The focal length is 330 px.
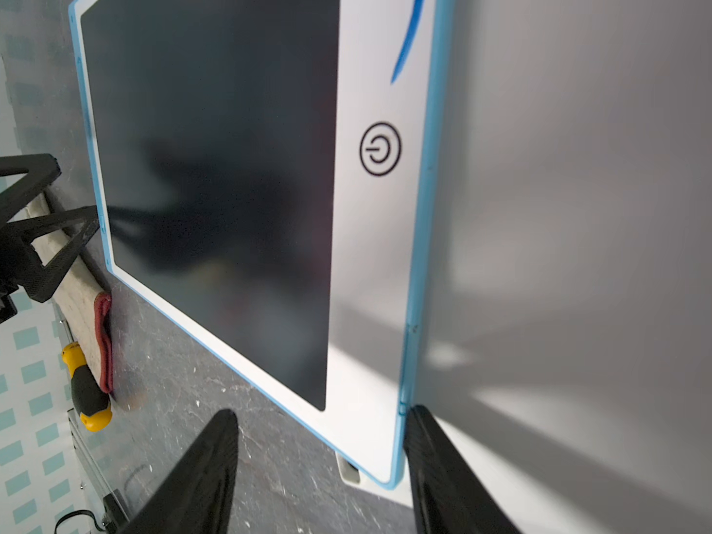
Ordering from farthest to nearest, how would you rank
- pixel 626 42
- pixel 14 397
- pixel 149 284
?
pixel 14 397, pixel 149 284, pixel 626 42

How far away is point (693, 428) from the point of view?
0.238ft

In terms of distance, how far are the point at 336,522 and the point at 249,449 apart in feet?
0.208

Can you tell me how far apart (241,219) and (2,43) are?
571 millimetres

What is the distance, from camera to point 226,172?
0.128m

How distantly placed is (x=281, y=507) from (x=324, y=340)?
0.116 m

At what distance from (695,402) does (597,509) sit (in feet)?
0.113

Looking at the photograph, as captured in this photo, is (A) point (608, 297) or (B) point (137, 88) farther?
(B) point (137, 88)

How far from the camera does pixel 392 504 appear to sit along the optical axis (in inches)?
5.03

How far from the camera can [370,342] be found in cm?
10.4

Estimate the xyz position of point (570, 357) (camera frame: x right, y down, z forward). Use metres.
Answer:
(0.049, 0.019, 0.082)

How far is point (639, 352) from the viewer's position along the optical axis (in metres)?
0.074

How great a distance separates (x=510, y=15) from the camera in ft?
0.233

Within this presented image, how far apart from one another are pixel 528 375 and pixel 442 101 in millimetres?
67

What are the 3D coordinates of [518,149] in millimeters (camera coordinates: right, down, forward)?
(36, -25, 76)

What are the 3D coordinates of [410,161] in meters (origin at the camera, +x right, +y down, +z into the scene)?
(0.013, -0.025, 0.082)

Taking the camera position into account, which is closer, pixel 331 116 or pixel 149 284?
pixel 331 116

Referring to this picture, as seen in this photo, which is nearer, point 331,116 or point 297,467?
point 331,116

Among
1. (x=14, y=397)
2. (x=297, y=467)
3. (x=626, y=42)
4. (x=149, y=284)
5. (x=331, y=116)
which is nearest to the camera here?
(x=626, y=42)

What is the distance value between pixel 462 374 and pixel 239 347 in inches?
4.07

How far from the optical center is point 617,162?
0.226 ft

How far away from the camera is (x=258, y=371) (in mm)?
148

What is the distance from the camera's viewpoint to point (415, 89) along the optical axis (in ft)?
0.255
